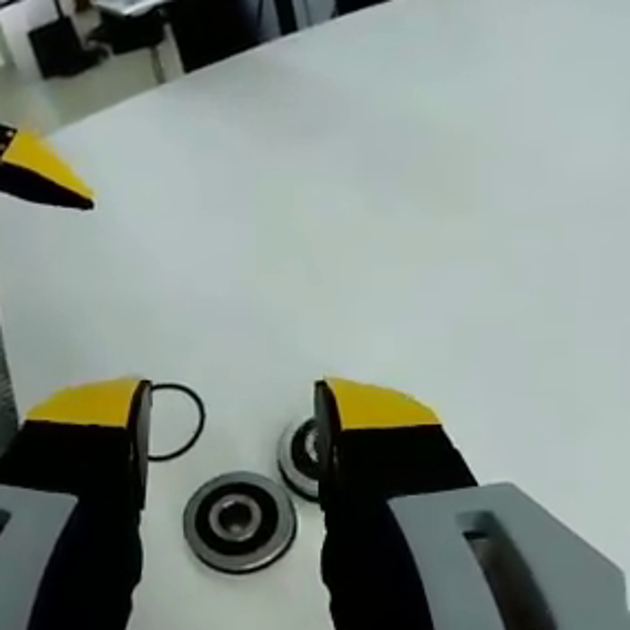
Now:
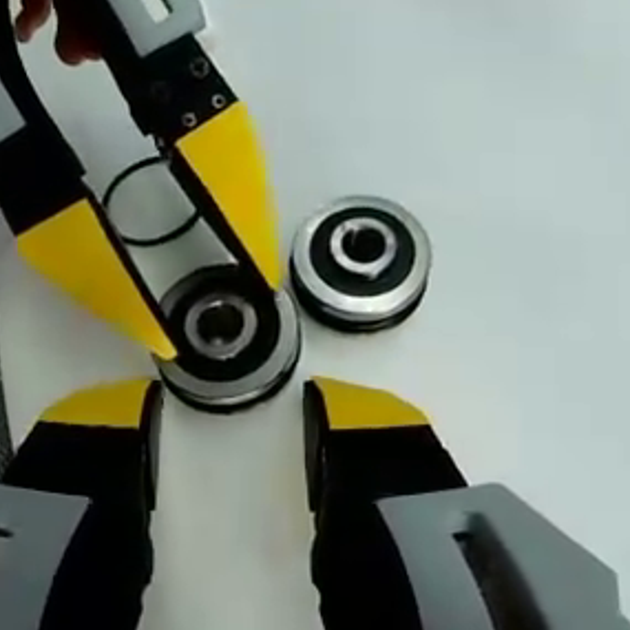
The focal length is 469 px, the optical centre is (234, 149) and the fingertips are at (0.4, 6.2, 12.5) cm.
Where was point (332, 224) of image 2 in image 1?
[304, 430]
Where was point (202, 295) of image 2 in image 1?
[218, 497]
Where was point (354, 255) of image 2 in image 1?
[321, 449]
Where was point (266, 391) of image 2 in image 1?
[277, 555]
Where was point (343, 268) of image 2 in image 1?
[315, 462]
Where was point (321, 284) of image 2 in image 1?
[302, 477]
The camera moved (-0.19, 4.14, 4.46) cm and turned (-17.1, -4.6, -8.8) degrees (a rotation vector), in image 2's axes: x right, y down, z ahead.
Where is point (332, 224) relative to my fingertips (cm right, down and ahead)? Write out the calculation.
Same point in image 1: (304, 430)
Lens distortion: too large to triangulate
Depth by eye ~ 14.5 cm
Right of the camera = (x - centre x) * depth / focal length = (332 - 234) * 14.5 / 469 = 3.0 cm
Down from the camera = (y - centre y) * depth / focal length = (224 - 149) * 14.5 / 469 = 2.3 cm
From the fingertips = (right, down, depth) - fingertips = (3.0, 2.3, 14.5) - (0.4, 6.2, 12.5) = (2.6, -3.9, 2.0) cm
Between the fingers? no
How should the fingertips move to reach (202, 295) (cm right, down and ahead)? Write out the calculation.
Same point in image 1: (218, 497)
Lens distortion: too large to triangulate
Depth by eye ~ 13.2 cm
Right of the camera = (x - centre x) * depth / focal length = (202 - 234) * 13.2 / 469 = -0.9 cm
Down from the camera = (y - centre y) * depth / focal length = (295 - 149) * 13.2 / 469 = 4.1 cm
From the fingertips = (right, down, depth) - fingertips = (-0.9, 4.1, 13.2) - (0.4, 6.2, 12.5) = (-1.3, -2.1, 0.7) cm
Between the fingers? no
